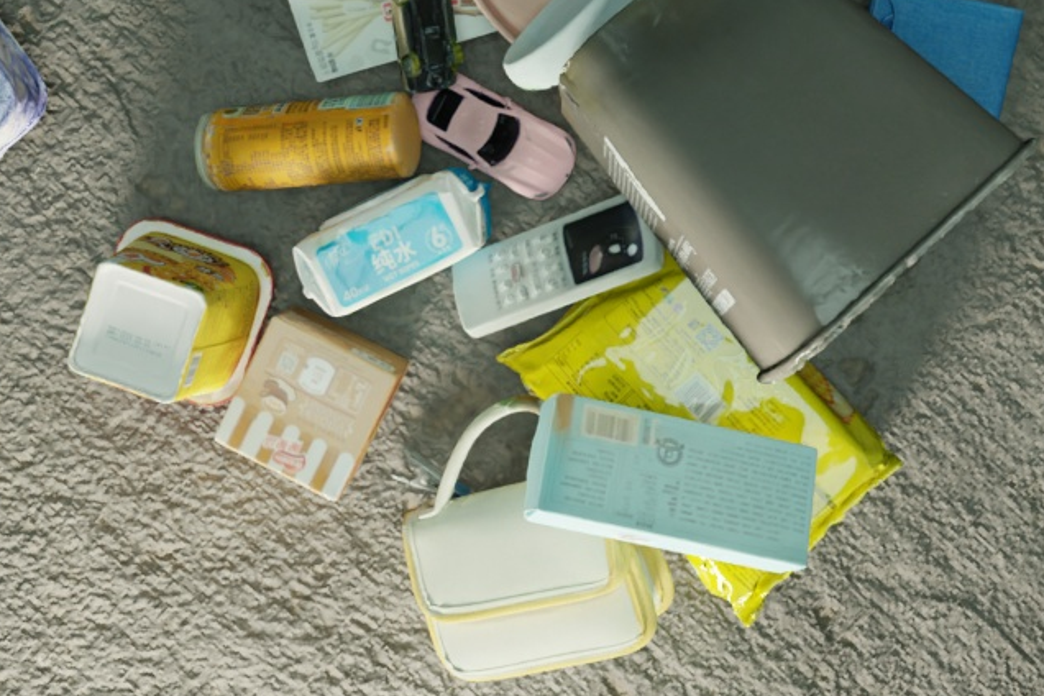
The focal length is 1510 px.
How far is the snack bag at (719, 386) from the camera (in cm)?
101.3
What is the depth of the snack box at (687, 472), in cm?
93.3
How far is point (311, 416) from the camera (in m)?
0.986
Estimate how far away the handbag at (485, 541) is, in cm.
99.2
